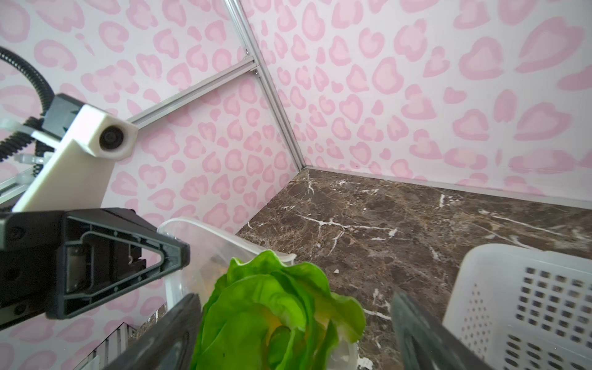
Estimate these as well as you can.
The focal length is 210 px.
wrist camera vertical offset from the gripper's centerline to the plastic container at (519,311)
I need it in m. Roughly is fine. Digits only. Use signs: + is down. 0.16
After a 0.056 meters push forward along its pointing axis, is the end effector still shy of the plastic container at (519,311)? Yes.
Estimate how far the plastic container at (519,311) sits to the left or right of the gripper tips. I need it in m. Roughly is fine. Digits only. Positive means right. 0.28
